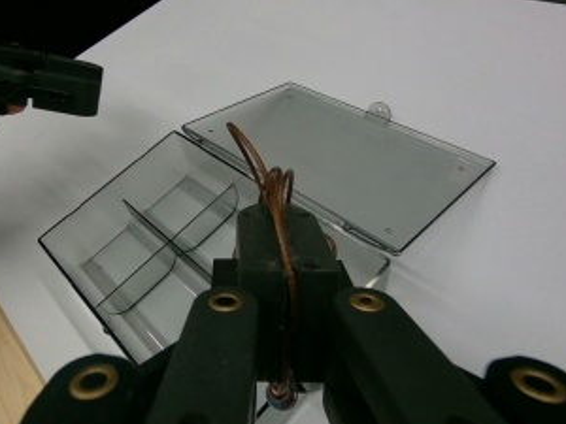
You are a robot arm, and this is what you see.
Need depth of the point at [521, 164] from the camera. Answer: 28.8 centimetres
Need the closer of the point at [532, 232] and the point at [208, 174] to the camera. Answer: the point at [532, 232]
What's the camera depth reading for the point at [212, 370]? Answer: 5.4 centimetres
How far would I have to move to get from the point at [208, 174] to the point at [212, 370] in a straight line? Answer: 25.8 centimetres
